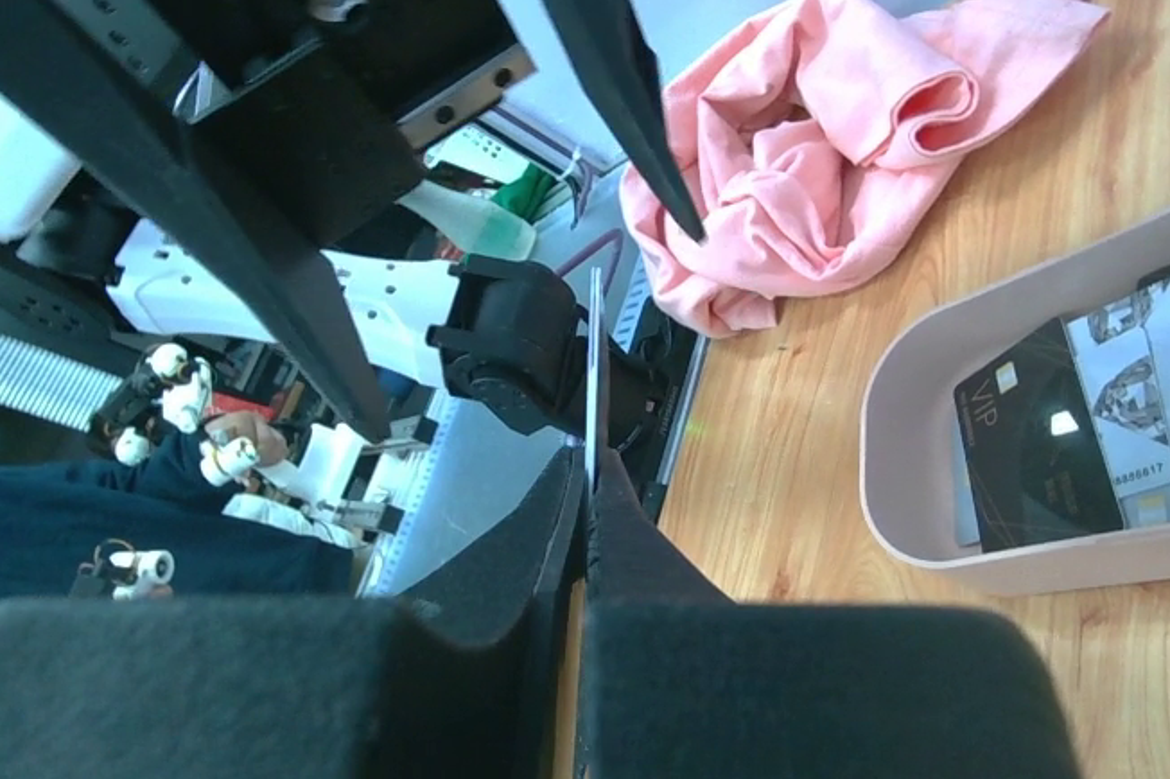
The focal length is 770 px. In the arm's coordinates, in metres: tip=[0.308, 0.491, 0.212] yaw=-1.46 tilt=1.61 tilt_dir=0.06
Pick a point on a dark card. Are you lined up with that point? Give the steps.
Dark card: pixel (1043, 492)
Going straight down, the gripper lands at: (1085, 694)
Offset right in the image ≈ 0.019 m, after correcting for the viewing angle (in raw pixels, the point is left of the landing spot)
Offset up in the image ≈ 0.058 m
Image right, in the arm's axes = (cos(yaw), sin(yaw)) = (cos(-1.46), sin(-1.46)) = (0.111, -0.994)
Image up, in the arm's axes = (-sin(yaw), cos(yaw)) = (0.994, 0.111)
Move = offset right · image right + offset up · image up = 0.019 · (0.111, -0.994) + 0.058 · (0.994, 0.111) = (0.060, -0.012) m
New position = tip + move = (0.308, 0.491) + (0.060, -0.012) = (0.368, 0.479) m
Distance to move = √(0.060² + (-0.012)²) = 0.061 m
Lined up (within 0.02 m)? 0.061 ≥ 0.02, so no
